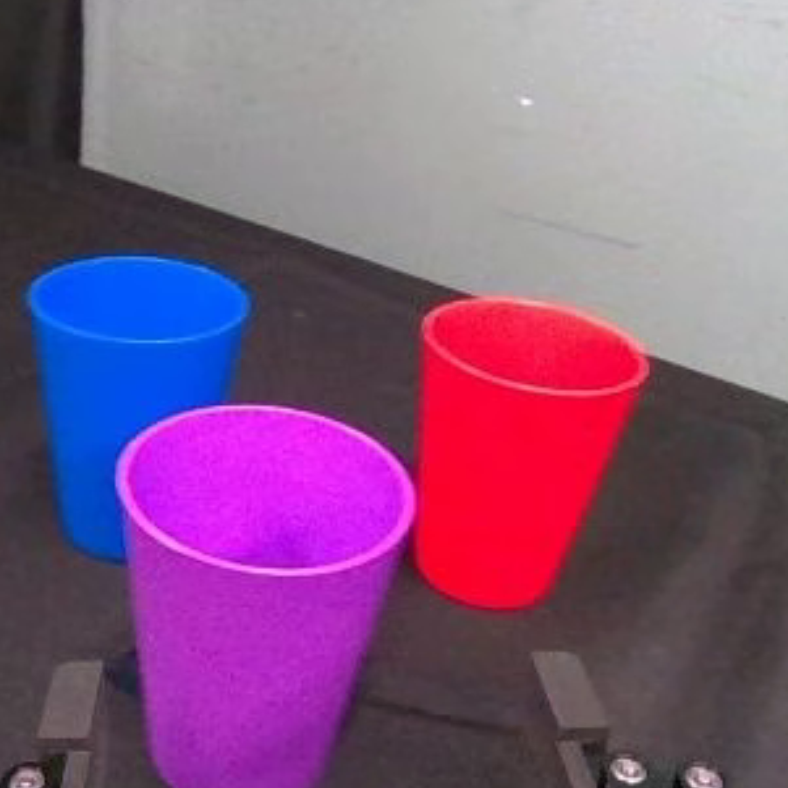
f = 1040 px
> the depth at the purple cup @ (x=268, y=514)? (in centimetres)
I'd estimate 26.1 cm.
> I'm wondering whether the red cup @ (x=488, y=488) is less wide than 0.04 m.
no
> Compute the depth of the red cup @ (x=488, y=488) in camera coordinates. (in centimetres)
Roughly 29.4 cm from the viewpoint.
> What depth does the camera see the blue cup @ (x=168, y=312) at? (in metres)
It's roughly 0.336 m from the lens.
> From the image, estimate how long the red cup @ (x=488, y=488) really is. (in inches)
I'd put the red cup @ (x=488, y=488) at 3.7 in.
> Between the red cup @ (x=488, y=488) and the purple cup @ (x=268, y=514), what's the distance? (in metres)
I'd say 0.071 m.
